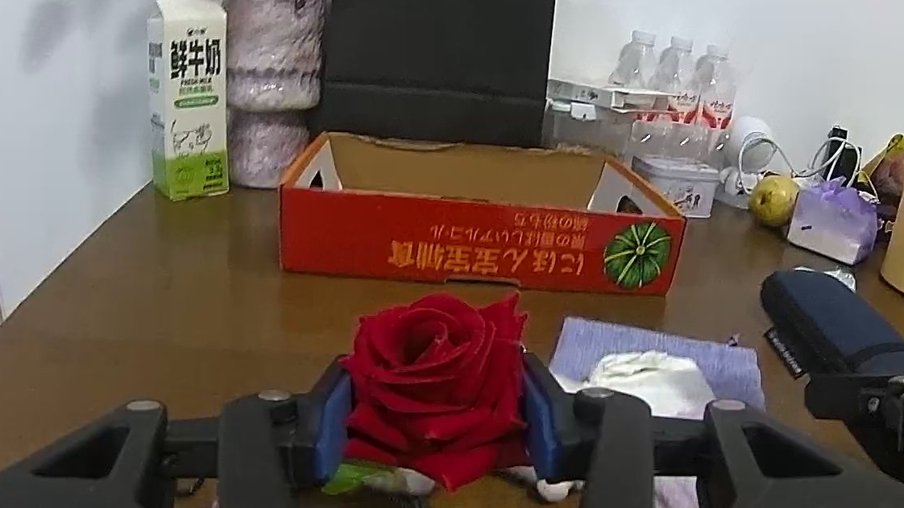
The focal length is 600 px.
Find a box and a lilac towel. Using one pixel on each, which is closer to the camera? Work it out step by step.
Box: pixel (537, 219), depth: about 45.1 cm
Lilac towel: pixel (729, 368), depth: about 35.5 cm
Comparison: 35.5 < 45.1
Answer: lilac towel
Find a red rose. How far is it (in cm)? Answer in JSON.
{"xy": [433, 368], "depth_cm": 12.8}
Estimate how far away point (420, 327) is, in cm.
14.2
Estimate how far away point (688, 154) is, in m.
0.778
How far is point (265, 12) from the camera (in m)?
0.595
